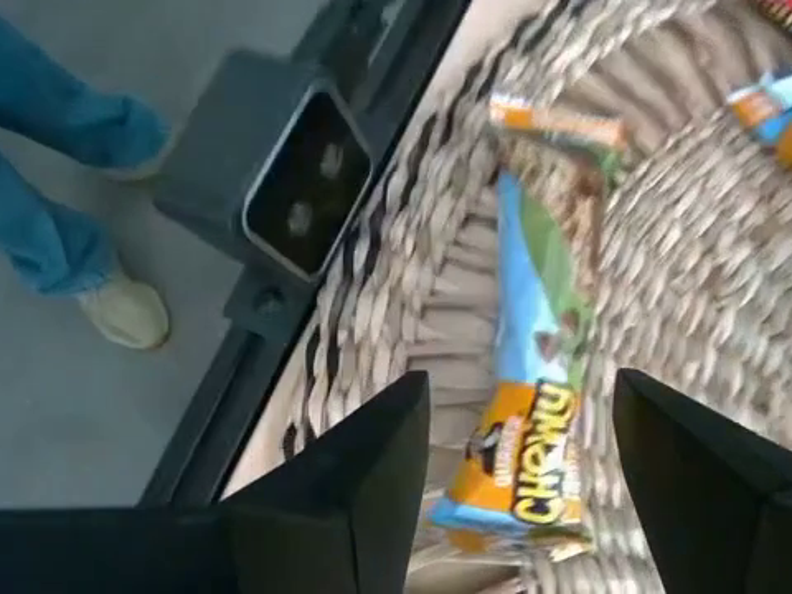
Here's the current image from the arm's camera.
Is the tan-green bar at (528, 396) most distant from the left or right edge of the photo?

left

Suppose the arm on whichever side of the frame is closer handles the tan-green bar at (528, 396). Is that the left-side arm?

no

